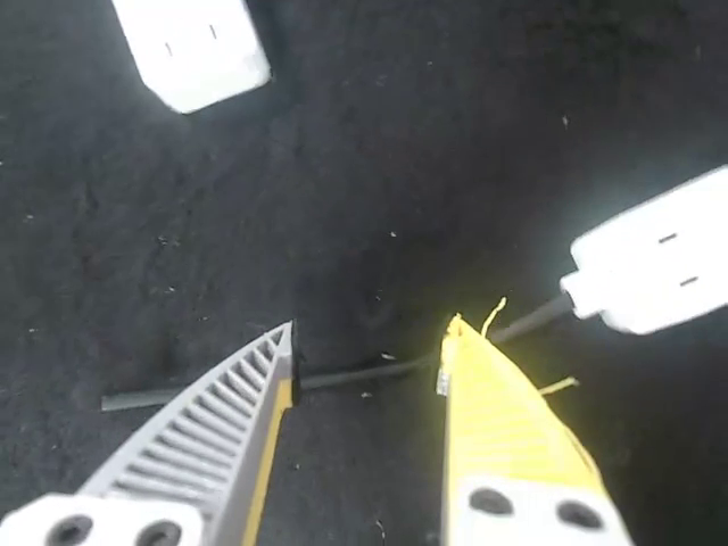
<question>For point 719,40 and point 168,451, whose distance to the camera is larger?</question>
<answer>Point 719,40.</answer>
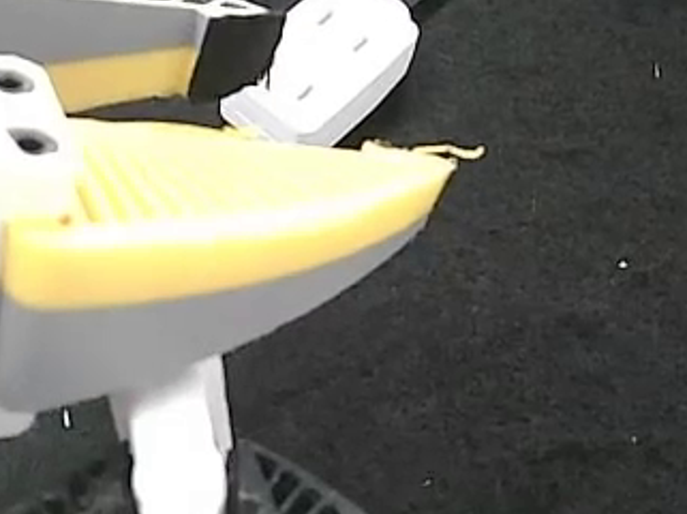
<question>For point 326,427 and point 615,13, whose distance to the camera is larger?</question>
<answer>Point 615,13.</answer>
